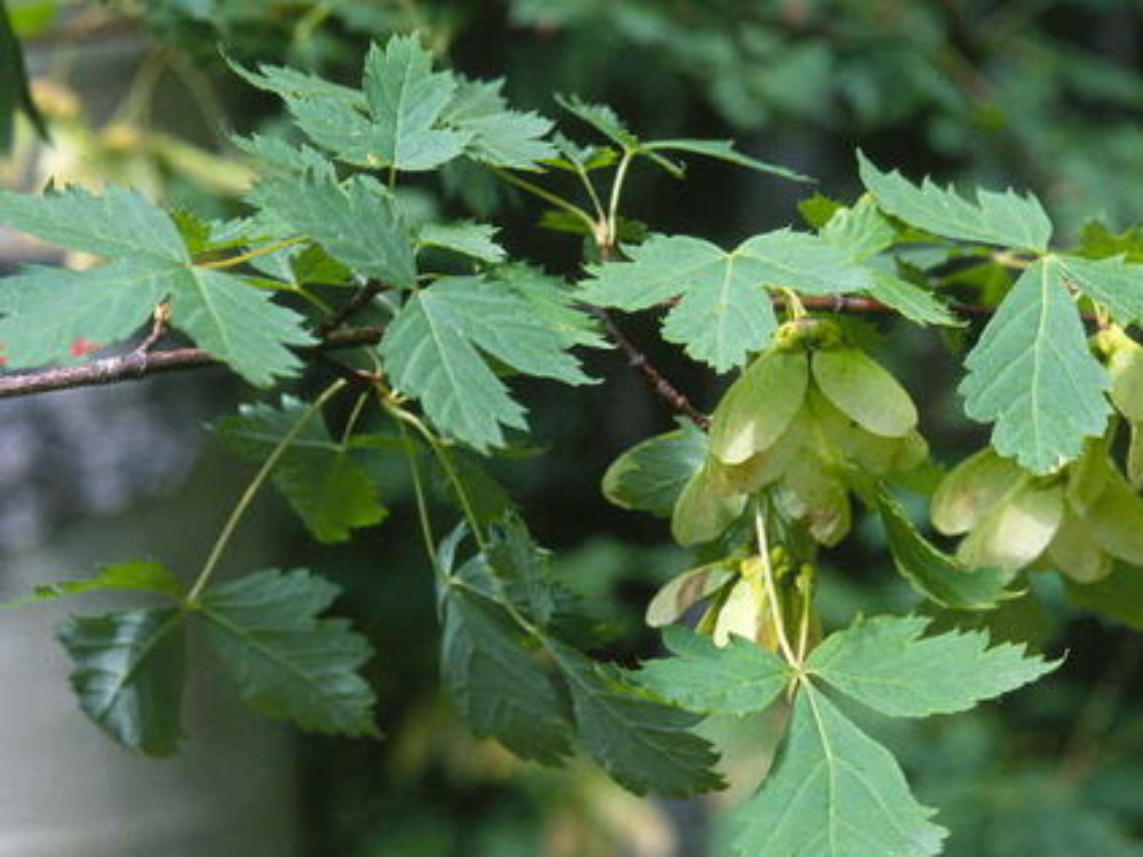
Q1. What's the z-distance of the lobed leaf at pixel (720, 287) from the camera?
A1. 45.3 cm

